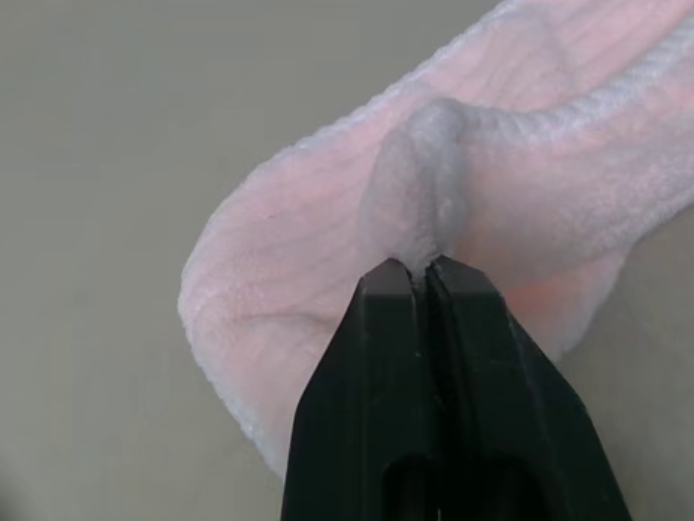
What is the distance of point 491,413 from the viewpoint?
0.06m

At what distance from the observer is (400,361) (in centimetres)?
6.8

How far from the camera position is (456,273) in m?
0.09

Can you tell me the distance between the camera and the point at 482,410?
0.204 feet

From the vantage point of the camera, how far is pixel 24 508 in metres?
0.19

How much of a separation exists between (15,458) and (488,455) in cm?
19.2

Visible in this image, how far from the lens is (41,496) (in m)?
0.19

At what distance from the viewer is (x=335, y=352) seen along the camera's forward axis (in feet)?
0.24

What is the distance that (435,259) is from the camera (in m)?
0.09

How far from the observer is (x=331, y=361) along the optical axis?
71mm

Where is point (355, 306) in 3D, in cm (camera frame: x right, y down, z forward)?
(0.1, 0.6, 7.8)

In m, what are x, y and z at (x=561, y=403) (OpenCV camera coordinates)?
(0.024, 0.016, 0.065)

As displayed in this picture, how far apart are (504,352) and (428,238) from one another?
0.095 ft

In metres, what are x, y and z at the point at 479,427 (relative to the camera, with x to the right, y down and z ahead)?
(0.014, 0.017, 0.061)
